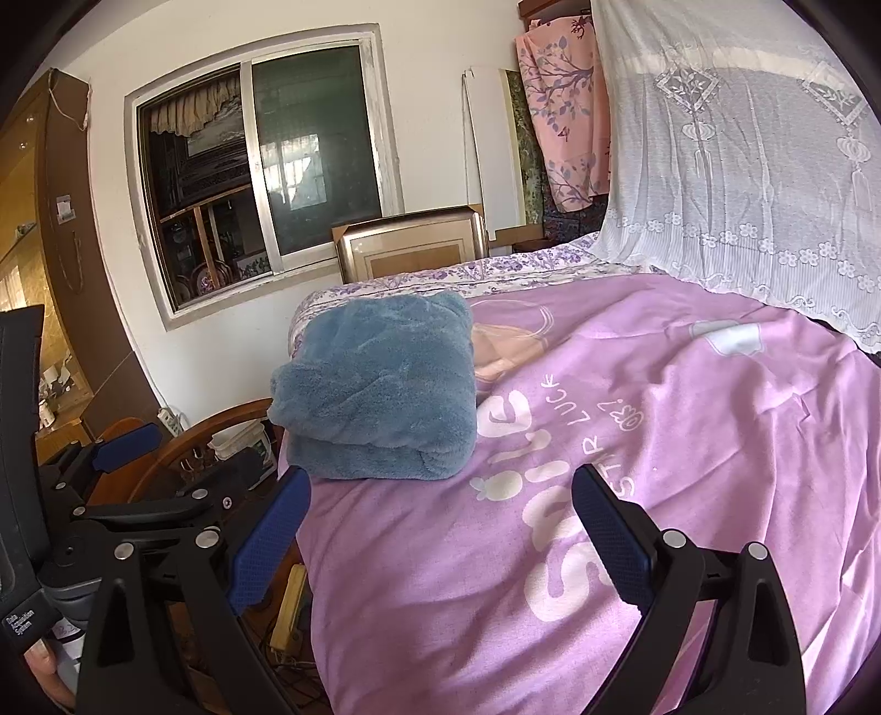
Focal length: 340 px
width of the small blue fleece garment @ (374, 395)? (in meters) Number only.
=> 0.173
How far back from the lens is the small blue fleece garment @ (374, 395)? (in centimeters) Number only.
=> 26.1
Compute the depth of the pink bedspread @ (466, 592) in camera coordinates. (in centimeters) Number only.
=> 18.6
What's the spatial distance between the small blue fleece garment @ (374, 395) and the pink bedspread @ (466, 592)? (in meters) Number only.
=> 0.160
